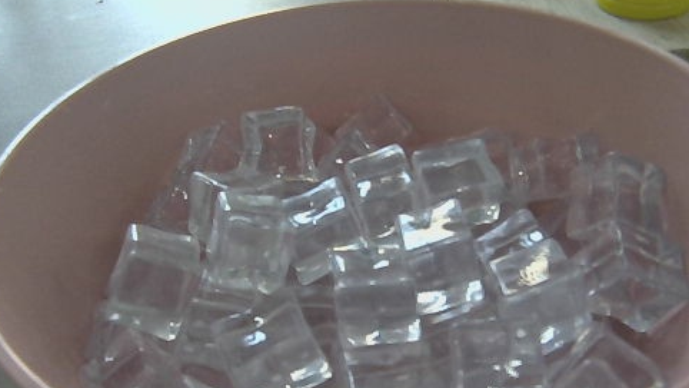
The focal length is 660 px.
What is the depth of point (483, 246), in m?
0.198
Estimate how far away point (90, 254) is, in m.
0.201
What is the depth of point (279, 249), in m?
0.198
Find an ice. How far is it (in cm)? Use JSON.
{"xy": [155, 275], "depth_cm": 19.0}
